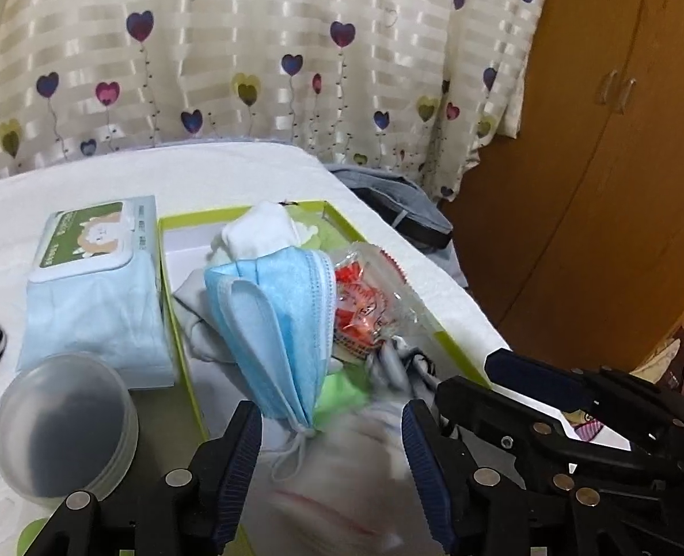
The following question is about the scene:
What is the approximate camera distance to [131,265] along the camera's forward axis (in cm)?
16.0

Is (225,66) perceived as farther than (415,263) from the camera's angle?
Yes

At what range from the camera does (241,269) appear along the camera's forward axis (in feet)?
0.493

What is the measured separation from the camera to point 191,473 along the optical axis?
0.070 m

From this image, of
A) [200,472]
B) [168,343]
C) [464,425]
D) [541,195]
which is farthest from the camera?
[541,195]

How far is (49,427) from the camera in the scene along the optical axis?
0.334 ft

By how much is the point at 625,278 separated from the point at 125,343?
92.0 cm

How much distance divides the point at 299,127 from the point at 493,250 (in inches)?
25.32

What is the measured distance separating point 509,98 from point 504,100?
0.062ft

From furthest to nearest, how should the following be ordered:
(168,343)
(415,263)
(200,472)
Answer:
(415,263)
(168,343)
(200,472)

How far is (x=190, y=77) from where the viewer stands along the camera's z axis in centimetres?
52.3

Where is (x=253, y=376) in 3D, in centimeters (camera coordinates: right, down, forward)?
(-4.2, 4.6, 16.0)

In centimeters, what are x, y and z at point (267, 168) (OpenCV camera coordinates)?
(-9.5, -14.4, 44.0)

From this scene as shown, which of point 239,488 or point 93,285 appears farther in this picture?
point 93,285

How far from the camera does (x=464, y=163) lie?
90.1 cm

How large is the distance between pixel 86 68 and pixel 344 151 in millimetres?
642

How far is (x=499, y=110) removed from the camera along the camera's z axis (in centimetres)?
81.4

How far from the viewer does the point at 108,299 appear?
0.485ft

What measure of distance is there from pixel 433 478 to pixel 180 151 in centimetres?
50.1

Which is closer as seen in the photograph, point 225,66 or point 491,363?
point 491,363

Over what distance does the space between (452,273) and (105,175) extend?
26.23 inches

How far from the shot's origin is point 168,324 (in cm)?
16.9

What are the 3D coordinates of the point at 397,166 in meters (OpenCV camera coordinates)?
(0.149, -0.301, 0.915)
